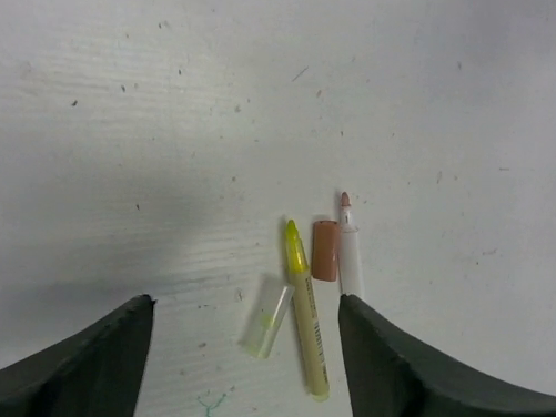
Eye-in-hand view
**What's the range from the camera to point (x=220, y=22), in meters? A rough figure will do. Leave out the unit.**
0.19

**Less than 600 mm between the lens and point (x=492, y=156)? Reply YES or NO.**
YES

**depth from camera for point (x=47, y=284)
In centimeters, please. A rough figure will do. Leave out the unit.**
17

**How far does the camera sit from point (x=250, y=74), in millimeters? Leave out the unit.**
195

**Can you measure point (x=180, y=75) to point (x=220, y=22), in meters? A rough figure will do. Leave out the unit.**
0.03

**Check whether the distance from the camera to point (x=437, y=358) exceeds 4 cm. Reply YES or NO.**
YES

